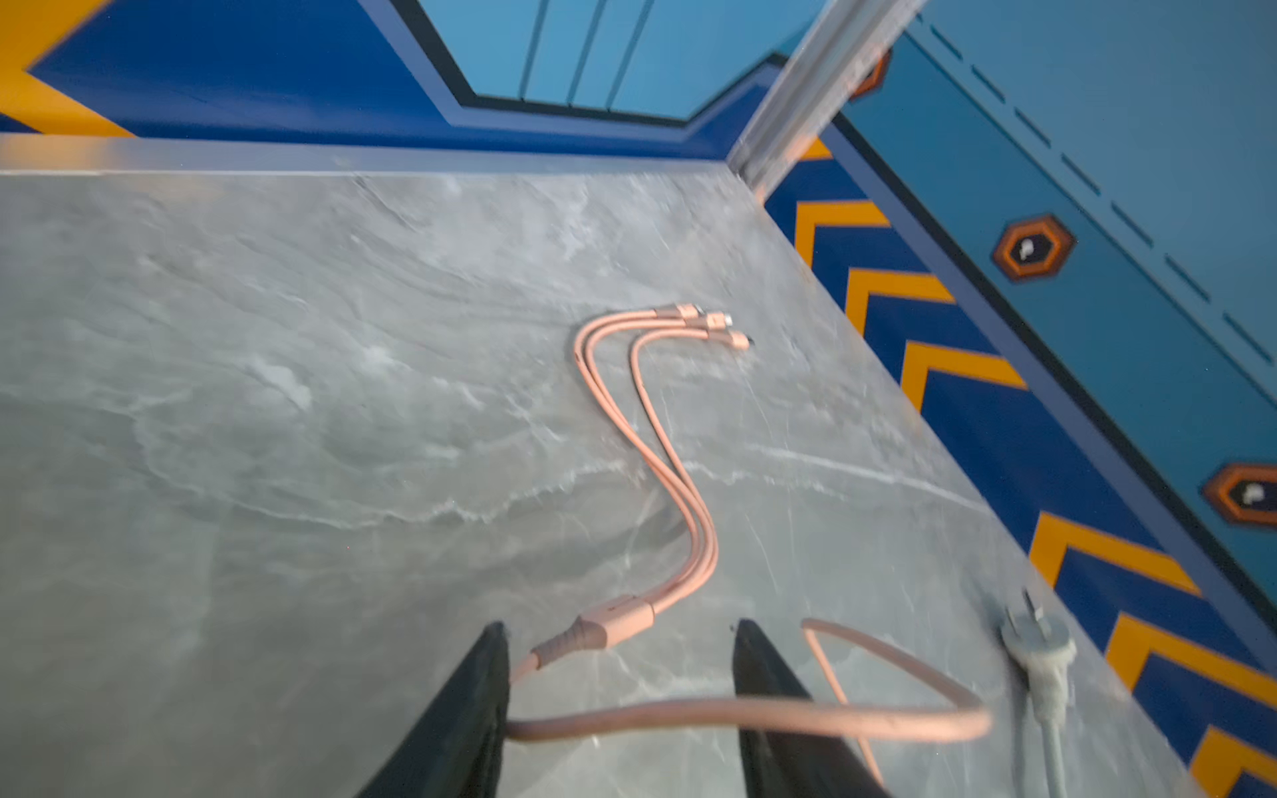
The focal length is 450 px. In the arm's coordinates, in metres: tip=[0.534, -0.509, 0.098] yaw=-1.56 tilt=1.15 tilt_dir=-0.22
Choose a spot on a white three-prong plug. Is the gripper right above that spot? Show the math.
White three-prong plug: pixel (1043, 656)
Going straight down, the gripper lands at: (526, 677)
Error right in the image ≈ 0.285 m
Error up in the image ≈ 0.018 m
Image right, in the arm's axes = (cos(yaw), sin(yaw)) = (cos(-1.56), sin(-1.56)) = (0.011, -1.000)
Image up, in the arm's axes = (-sin(yaw), cos(yaw)) = (1.000, 0.011)
Move = error right · image right + error up · image up = 0.285 · (0.011, -1.000) + 0.018 · (1.000, 0.011) = (0.021, -0.285) m
Target = tip + move = (0.534, -0.509) + (0.021, -0.285) = (0.555, -0.794) m
Distance to move = √(0.021² + (-0.285)²) = 0.286 m
Lined up (within 0.02 m)? 0.286 ≥ 0.02, so no
